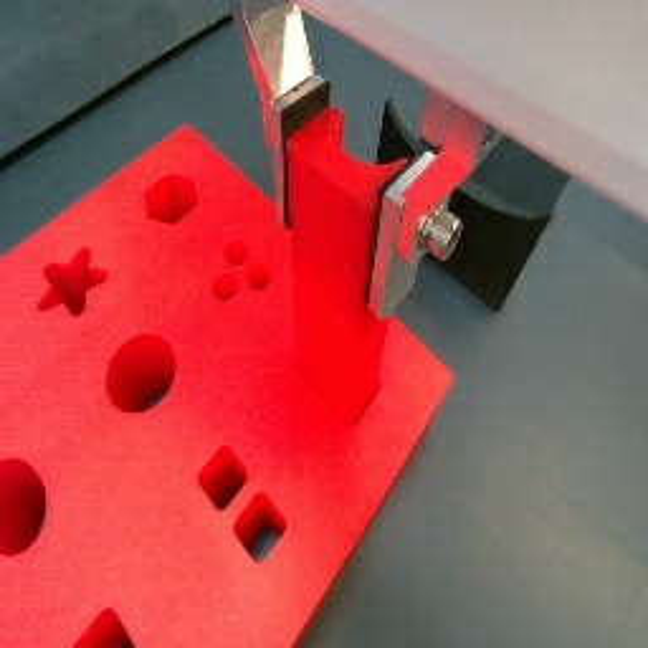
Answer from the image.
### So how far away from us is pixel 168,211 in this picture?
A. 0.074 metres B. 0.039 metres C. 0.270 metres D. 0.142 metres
C.

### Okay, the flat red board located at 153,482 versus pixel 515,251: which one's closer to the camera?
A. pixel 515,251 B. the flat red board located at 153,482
B.

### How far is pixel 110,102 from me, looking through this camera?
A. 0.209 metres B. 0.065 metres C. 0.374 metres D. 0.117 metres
C.

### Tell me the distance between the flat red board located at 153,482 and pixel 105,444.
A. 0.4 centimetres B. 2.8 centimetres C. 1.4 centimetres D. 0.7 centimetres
B.

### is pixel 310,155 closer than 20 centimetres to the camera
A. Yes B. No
A.

